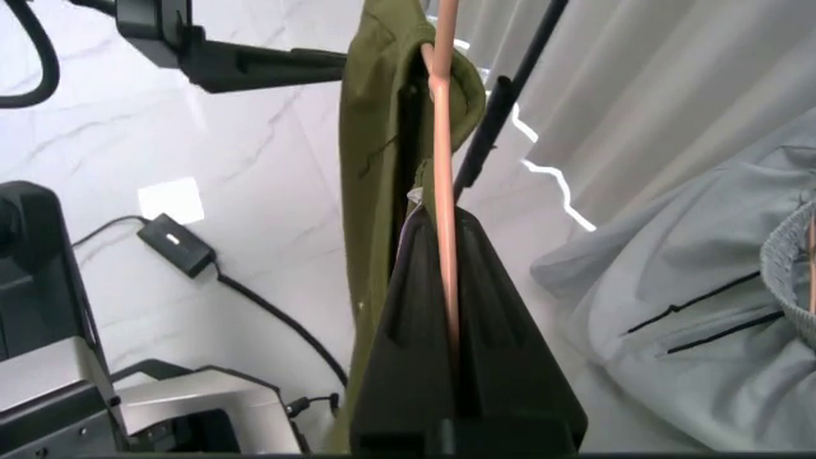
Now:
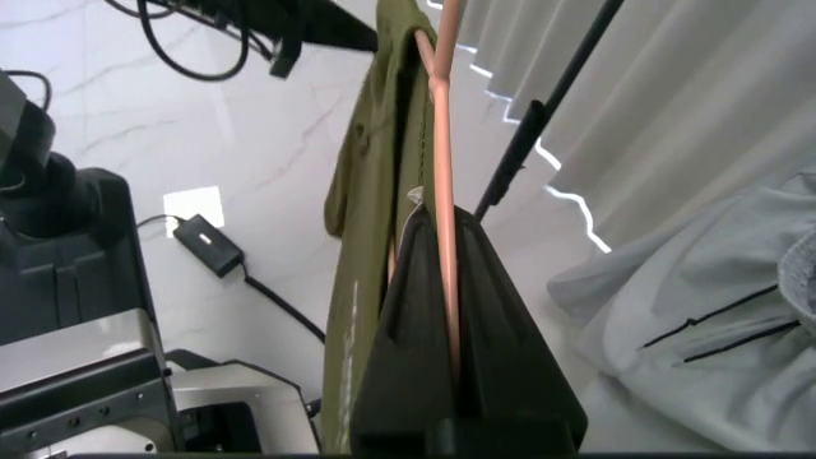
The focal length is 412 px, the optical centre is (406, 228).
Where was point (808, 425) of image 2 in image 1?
[796, 423]
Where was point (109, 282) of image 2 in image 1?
[39, 309]
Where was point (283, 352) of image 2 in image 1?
[263, 351]
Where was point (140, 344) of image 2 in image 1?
[79, 376]
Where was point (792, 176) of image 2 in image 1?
[774, 149]
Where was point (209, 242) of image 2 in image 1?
[177, 242]
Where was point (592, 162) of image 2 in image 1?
[570, 135]
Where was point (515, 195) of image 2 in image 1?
[491, 175]
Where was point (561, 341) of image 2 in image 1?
[549, 322]
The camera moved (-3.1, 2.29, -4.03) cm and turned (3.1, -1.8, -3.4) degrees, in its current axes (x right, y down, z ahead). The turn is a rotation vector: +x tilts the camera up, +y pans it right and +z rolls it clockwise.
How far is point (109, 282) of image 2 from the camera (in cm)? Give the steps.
Match in image 1: (39, 309)
Lens distortion: too large to triangulate
Depth by eye ≈ 47.1 cm
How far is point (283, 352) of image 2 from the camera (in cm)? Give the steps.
Match in image 1: (263, 351)
Lens distortion: small
Without the rotation = (263, 351) rotated by (-3.1, 1.8, 3.4) degrees = (267, 366)
Shift in x = 267 - 283 = -16 px
Pixels from centre = 267 - 406 = -139 px
Depth = (focal length · move right - pixels from centre · move ahead) / shift = (412 · (-3.1) - (-139) · (-4.03)) / (-16) = (-1277.2 - 560.17) / (-16) = -1837.37 / (-16) = 114.8 cm
